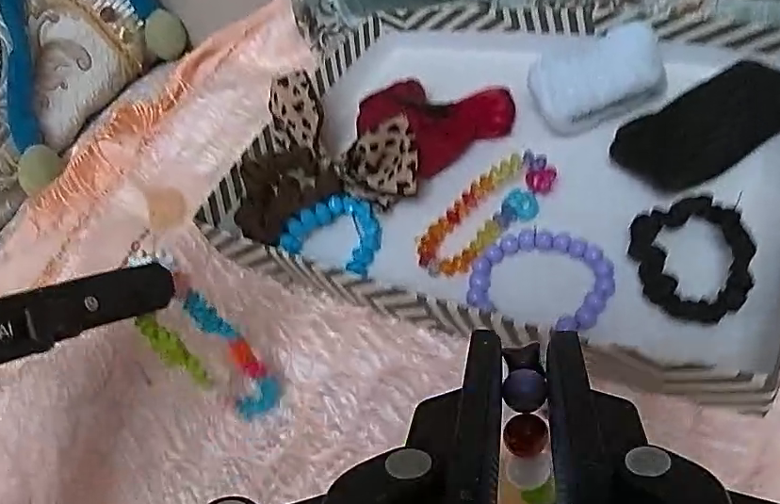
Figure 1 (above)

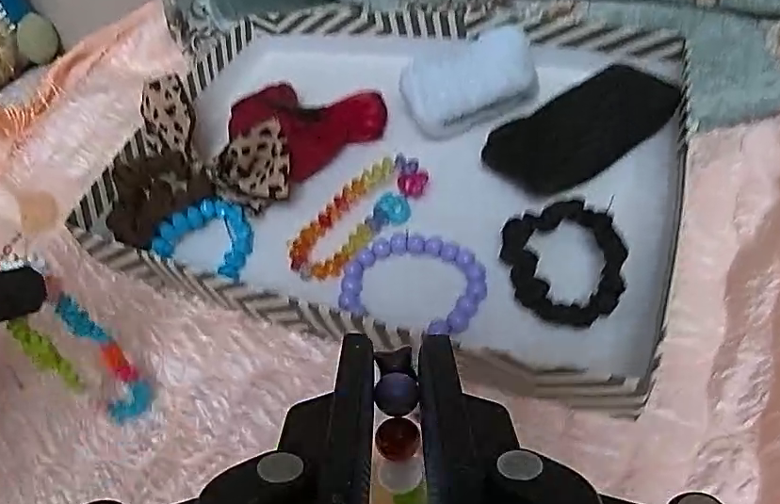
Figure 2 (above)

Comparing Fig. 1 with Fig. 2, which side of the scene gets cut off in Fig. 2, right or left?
left

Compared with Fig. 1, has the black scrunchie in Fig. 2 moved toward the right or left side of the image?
left

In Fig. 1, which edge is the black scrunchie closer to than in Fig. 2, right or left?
right

